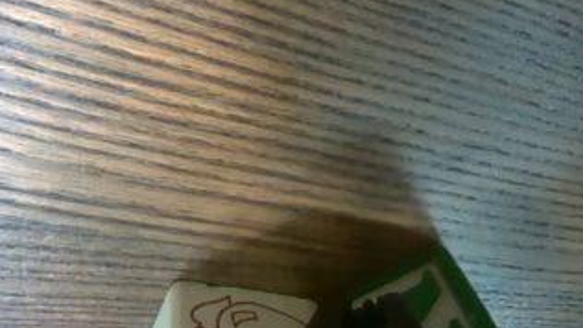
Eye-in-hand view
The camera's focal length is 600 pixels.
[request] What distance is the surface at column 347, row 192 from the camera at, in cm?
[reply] Around 11.3 cm.
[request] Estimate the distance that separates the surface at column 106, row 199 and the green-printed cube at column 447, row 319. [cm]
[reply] Around 6.2 cm.
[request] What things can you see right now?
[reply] A white object with brown line art, a green-and-white object, and a wood-grain surface.
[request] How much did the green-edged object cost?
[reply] I can't tell from the photo.
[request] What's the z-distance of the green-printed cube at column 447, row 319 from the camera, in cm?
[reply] Around 10.7 cm.
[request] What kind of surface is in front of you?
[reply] It is a brown wood-grain surface with dark streaks, looking greyer towards the right.
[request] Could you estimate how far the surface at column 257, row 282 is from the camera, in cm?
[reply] Around 12.0 cm.
